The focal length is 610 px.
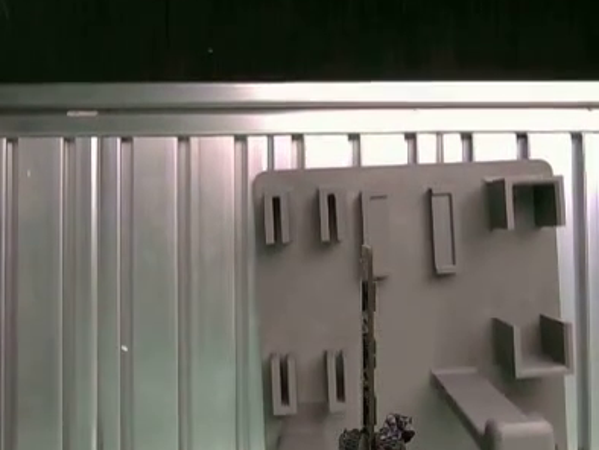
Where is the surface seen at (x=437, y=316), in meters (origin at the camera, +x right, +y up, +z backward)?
(0.094, -0.063, -0.410)

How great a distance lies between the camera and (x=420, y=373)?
41.1cm

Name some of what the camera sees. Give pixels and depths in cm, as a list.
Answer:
- fixture plate [456,301]: 40.9 cm

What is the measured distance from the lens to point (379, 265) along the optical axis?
15.82 inches

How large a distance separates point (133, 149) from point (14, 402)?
192 millimetres

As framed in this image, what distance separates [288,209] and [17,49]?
1.04 m

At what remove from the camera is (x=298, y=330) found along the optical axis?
0.41 m

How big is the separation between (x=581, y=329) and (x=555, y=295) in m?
0.03

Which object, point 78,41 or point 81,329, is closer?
point 81,329

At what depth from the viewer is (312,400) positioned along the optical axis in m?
0.41

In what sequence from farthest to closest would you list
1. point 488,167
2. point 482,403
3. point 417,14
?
1. point 417,14
2. point 488,167
3. point 482,403

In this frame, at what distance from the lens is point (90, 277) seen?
0.42m

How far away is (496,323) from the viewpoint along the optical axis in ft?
1.32

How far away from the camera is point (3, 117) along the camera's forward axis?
42.4cm

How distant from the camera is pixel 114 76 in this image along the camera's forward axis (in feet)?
3.95

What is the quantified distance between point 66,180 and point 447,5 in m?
0.98

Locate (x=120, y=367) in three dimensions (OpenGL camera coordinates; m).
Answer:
(-0.122, -0.097, -0.423)

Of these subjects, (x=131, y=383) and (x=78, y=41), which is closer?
(x=131, y=383)
